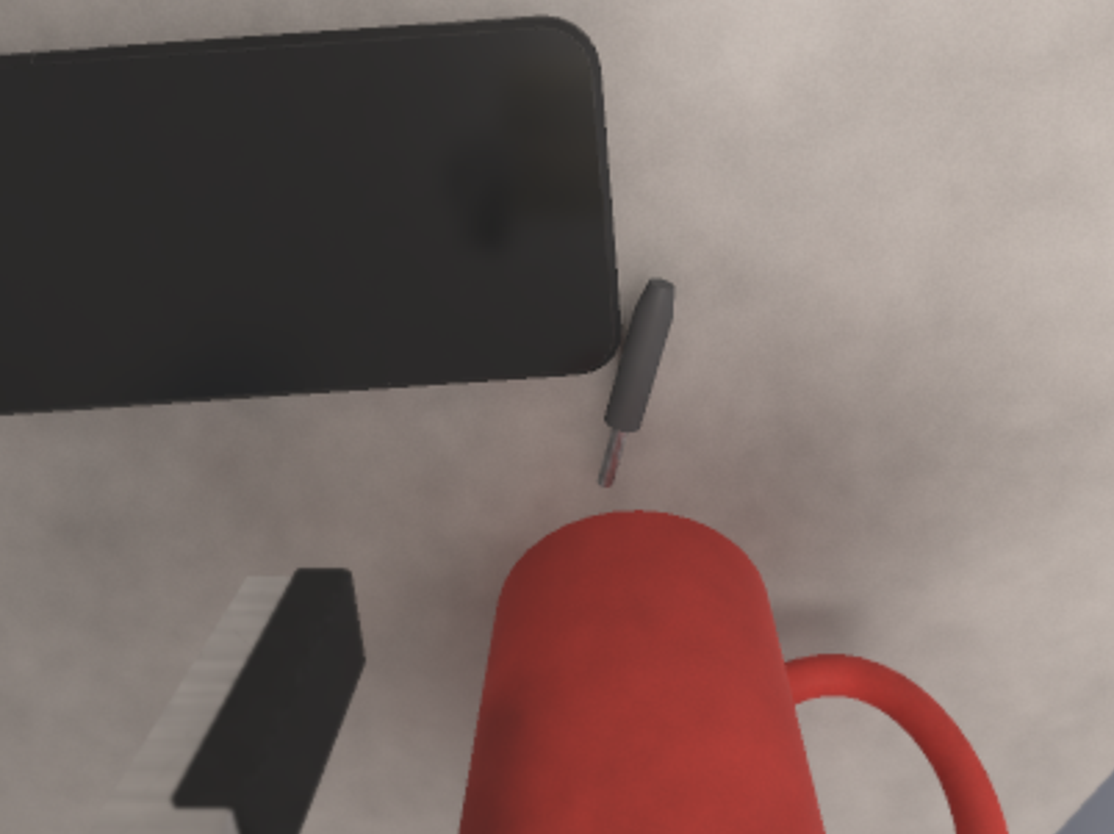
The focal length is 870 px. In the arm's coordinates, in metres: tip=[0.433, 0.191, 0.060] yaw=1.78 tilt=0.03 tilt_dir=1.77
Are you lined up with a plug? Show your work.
Plug: pixel (635, 369)
Spot straight below the gripper: (702, 329)
Gap right in the image ≈ -0.015 m
Gap up in the image ≈ -0.007 m
Image right, in the arm's axes = (cos(yaw), sin(yaw)) = (cos(1.78), sin(1.78)) = (-0.208, 0.978)
Image up, in the arm's axes = (-sin(yaw), cos(yaw)) = (-0.978, -0.208)
Move = gap right × image right + gap up × image up = -0.015 × (-0.208, 0.978) + (-0.007) × (-0.978, -0.208) = (0.010, -0.013) m
New position = tip + move = (0.433, 0.191) + (0.010, -0.013) = (0.443, 0.178) m
Length of the move = √(0.010² + (-0.013)²) = 0.016 m
Lined up (within 0.02 m)? 0.016 < 0.02, so yes
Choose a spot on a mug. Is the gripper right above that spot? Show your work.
Mug: pixel (674, 738)
Spot straight below the gripper: (702, 329)
Gap right in the image ≈ -0.009 m
Gap up in the image ≈ -0.051 m
Image right, in the arm's axes = (cos(yaw), sin(yaw)) = (cos(1.78), sin(1.78)) = (-0.208, 0.978)
Image up, in the arm's axes = (-sin(yaw), cos(yaw)) = (-0.978, -0.208)
Move = gap right × image right + gap up × image up = -0.009 × (-0.208, 0.978) + (-0.051) × (-0.978, -0.208) = (0.052, 0.002) m
New position = tip + move = (0.433, 0.191) + (0.052, 0.002) = (0.485, 0.193) m
Length of the move = √(0.052² + 0.002²) = 0.052 m
Lined up (within 0.02 m)? 0.052 ≥ 0.02, so no
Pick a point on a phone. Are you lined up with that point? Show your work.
Phone: pixel (270, 217)
Spot straight below the gripper: (702, 329)
Gap right in the image ≈ -0.090 m
Gap up in the image ≈ 0.026 m
Image right, in the arm's axes = (cos(yaw), sin(yaw)) = (cos(1.78), sin(1.78)) = (-0.208, 0.978)
Image up, in the arm's axes = (-sin(yaw), cos(yaw)) = (-0.978, -0.208)
Move = gap right × image right + gap up × image up = -0.090 × (-0.208, 0.978) + 0.026 × (-0.978, -0.208) = (-0.007, -0.093) m
New position = tip + move = (0.433, 0.191) + (-0.007, -0.093) = (0.426, 0.098) m
Length of the move = √((-0.007)² + (-0.093)²) = 0.093 m
Lined up (within 0.02 m)? 0.093 ≥ 0.02, so no
